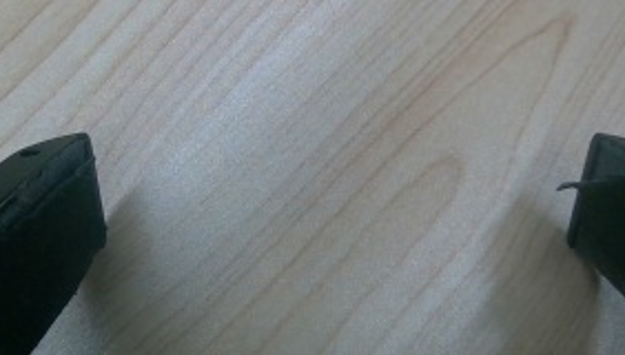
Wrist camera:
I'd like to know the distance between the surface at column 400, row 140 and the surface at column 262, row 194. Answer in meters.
Approximately 0.032 meters
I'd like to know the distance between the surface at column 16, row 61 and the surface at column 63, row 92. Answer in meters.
Approximately 0.015 meters
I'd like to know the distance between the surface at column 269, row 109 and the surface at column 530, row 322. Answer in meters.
Approximately 0.068 meters
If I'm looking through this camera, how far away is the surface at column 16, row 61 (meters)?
Approximately 0.109 meters
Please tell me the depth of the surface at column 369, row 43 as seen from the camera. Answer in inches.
Approximately 4.5 inches
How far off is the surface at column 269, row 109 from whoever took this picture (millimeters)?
Approximately 106 millimeters
